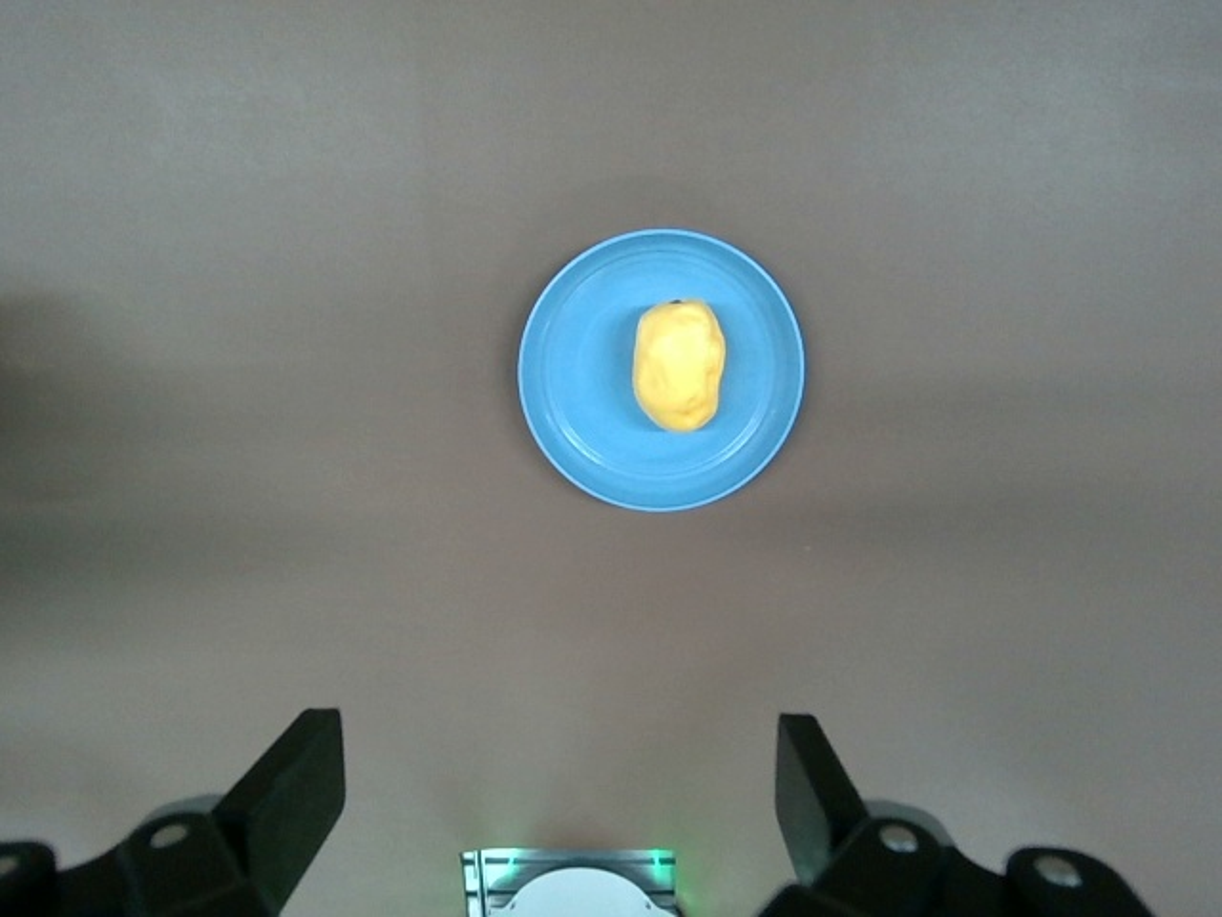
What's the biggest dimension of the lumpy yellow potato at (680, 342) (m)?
0.086 meters.
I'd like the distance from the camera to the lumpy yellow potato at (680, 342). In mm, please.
471 millimeters.
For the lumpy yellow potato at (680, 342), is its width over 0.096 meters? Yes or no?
No.
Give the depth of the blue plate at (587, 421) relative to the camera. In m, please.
0.533 meters.
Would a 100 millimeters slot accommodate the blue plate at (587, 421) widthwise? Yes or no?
No.
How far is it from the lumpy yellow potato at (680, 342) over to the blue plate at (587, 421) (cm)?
9.9 centimeters.
